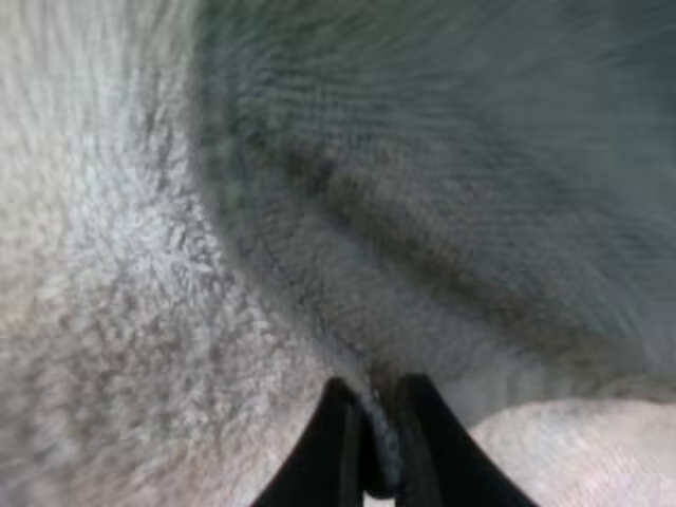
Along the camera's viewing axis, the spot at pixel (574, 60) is 12 centimeters out.
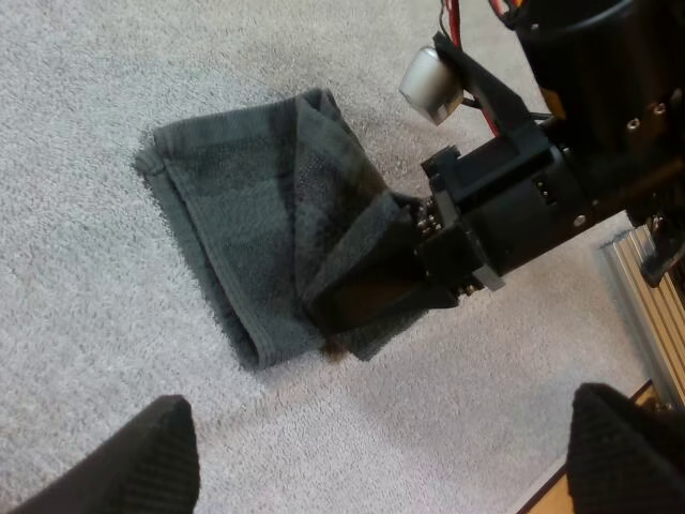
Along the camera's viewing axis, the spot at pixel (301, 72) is 41 centimeters out.
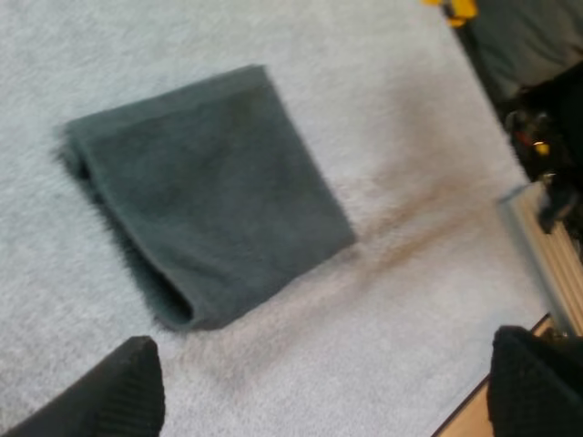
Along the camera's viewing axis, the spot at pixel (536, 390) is 8 centimeters out.
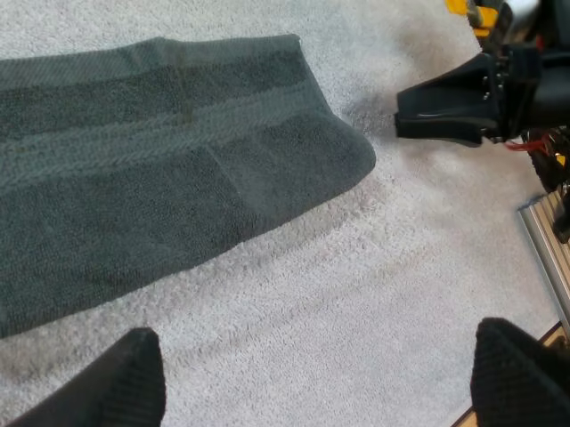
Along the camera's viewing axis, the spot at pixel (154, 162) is 33 centimeters out.
